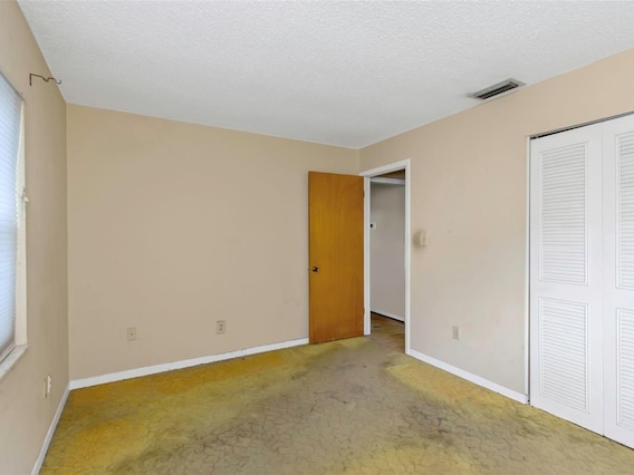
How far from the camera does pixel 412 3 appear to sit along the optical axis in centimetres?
171

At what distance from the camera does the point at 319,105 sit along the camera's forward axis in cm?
308

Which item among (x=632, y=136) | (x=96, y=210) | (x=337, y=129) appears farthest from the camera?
(x=337, y=129)

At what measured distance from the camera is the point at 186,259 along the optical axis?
11.8ft

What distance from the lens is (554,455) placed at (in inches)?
79.9

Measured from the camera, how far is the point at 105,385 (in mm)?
3171

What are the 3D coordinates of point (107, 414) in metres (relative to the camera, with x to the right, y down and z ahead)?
(-1.56, 1.32, 2.65)

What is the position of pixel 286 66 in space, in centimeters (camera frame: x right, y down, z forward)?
(-20, -117, 236)

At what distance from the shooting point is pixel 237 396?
289 centimetres

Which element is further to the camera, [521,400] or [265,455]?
[521,400]

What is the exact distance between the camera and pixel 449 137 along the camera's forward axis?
3300mm

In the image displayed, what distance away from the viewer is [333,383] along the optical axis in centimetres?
310

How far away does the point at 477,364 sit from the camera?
119 inches

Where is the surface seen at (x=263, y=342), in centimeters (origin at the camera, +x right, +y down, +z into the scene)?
(-60, 121, 399)

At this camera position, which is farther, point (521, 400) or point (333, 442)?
point (521, 400)

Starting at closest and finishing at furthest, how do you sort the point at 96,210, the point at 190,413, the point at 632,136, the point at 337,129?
the point at 632,136 → the point at 190,413 → the point at 96,210 → the point at 337,129

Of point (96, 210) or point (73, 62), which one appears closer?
point (73, 62)

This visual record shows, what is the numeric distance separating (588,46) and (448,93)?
3.08ft

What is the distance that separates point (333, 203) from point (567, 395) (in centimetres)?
295

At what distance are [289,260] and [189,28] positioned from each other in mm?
2653

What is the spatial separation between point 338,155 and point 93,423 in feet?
11.9

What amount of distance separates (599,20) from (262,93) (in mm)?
2215

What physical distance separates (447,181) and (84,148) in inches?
132
